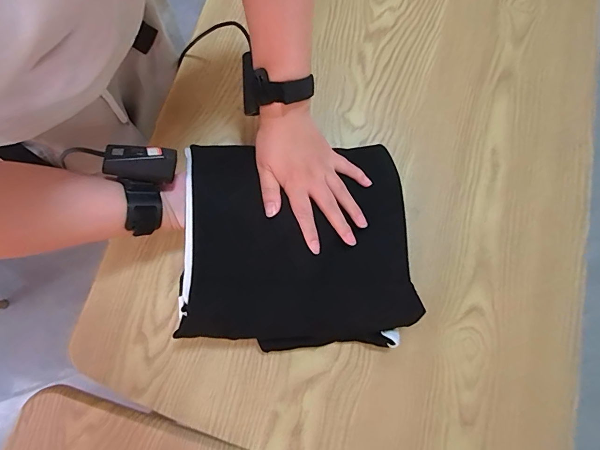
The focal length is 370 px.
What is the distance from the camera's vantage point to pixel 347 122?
516 millimetres

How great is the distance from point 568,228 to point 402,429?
32.8 centimetres

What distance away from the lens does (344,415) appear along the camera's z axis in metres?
0.45

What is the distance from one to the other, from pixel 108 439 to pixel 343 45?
58.9 centimetres

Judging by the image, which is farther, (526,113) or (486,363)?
(526,113)

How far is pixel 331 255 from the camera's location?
406 millimetres

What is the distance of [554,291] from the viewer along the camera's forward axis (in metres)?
0.48

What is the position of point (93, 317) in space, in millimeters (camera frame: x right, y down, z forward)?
(-254, 113, 453)

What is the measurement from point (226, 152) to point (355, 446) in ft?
1.19

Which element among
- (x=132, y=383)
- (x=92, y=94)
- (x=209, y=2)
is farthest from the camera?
(x=209, y=2)

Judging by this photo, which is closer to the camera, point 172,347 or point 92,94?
point 92,94

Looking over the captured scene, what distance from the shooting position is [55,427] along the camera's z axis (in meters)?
0.41

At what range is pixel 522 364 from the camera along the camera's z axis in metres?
0.47

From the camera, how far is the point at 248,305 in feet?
1.32

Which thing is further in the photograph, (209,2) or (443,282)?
(209,2)

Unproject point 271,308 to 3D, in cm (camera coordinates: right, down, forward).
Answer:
(-3.1, 9.0, 40.9)

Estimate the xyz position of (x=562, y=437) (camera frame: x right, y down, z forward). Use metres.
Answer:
(0.292, 0.235, 0.449)

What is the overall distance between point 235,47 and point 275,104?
0.22m

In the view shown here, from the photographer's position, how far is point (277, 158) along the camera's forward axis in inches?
15.33

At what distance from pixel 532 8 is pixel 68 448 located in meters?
0.85

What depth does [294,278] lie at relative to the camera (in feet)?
1.34

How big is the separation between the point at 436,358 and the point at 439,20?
480 millimetres

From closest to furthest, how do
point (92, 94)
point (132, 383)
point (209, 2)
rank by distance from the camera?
1. point (92, 94)
2. point (132, 383)
3. point (209, 2)
